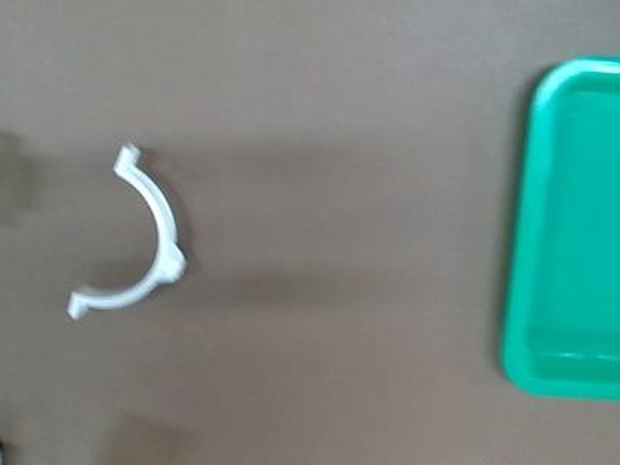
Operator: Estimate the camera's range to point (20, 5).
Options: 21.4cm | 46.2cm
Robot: 46.2cm
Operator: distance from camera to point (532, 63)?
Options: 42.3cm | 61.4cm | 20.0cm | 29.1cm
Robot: 42.3cm
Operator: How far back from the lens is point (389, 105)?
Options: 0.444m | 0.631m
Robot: 0.444m
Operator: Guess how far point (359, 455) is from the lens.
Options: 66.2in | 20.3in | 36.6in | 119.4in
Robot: 20.3in
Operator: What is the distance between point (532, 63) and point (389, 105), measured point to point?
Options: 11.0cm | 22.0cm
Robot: 11.0cm
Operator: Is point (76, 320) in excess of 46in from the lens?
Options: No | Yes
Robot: No
